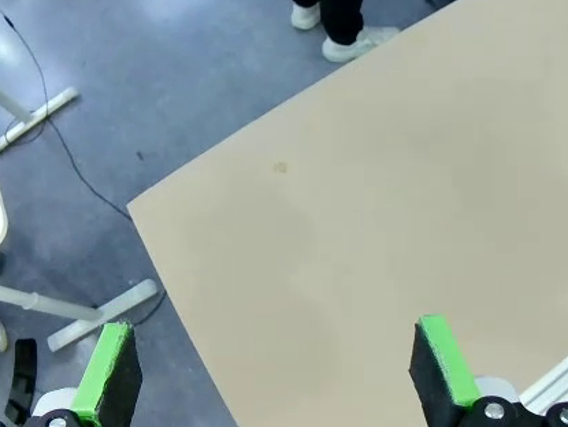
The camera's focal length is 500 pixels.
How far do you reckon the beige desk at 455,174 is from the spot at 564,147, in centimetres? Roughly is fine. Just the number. 20
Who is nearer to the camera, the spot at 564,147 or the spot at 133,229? spot at 564,147
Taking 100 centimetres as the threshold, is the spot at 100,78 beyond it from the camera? yep
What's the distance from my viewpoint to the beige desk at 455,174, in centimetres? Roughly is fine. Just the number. 74
